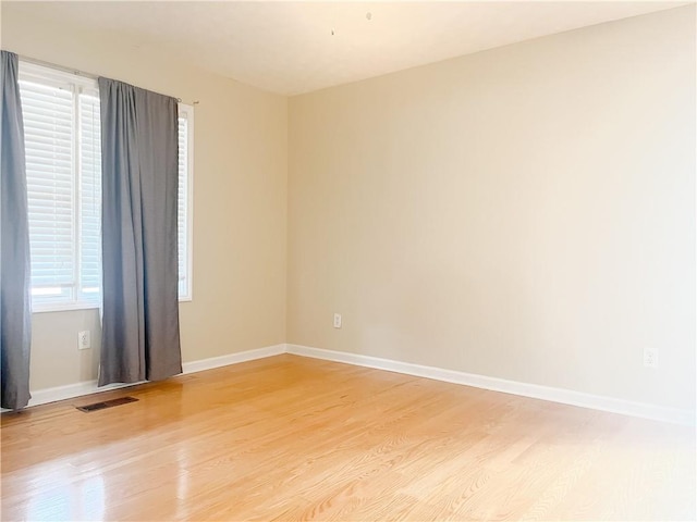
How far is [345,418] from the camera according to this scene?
3.21 meters

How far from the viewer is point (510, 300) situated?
150 inches

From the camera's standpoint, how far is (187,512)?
2043 mm

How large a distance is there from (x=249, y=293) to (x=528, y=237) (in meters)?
2.47

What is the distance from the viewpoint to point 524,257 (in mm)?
3736

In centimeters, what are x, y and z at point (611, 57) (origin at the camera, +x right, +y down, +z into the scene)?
(166, -129, 337)

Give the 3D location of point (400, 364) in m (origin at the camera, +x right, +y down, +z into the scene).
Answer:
(0.43, 0.86, 4.40)

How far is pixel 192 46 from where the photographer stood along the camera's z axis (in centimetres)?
384

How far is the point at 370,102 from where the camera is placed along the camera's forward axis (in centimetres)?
455

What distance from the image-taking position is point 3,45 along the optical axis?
320 cm

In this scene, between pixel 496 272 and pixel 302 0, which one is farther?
pixel 496 272

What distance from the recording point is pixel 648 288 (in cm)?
328

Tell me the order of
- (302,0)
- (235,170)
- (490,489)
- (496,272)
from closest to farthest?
(490,489), (302,0), (496,272), (235,170)

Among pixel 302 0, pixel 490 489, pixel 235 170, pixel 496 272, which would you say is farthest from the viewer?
pixel 235 170

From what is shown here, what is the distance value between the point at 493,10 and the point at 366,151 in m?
1.66

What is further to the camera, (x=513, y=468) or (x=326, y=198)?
(x=326, y=198)

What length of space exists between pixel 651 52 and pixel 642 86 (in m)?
0.20

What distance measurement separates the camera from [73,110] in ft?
11.6

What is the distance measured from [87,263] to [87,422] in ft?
3.62

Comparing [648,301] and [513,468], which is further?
[648,301]

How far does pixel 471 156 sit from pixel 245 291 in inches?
89.9

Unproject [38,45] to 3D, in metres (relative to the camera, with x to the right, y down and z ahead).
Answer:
(-1.95, -1.36, 3.36)

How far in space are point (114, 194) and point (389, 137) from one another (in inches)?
85.5
